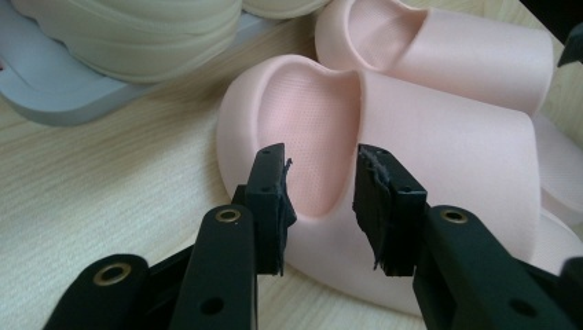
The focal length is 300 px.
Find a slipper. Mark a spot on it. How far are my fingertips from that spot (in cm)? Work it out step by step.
Where the fingertips would meet: at (318, 170), depth: about 11.2 cm
Slipper: at (472, 57), depth: about 17.6 cm
Ahead = object depth - fingertip depth = 17.6 - 11.2 = 6.4 cm
Right of the fingertips: about 9.8 cm
Down from the fingertips: about -6.6 cm
Total distance = sqrt(ahead^2 + right^2 + down^2) = sqrt(6.4^2 + 9.8^2 + (-6.6)^2) = 13.4 cm
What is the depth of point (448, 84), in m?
0.18
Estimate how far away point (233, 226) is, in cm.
6.9
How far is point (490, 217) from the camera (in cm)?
10.4
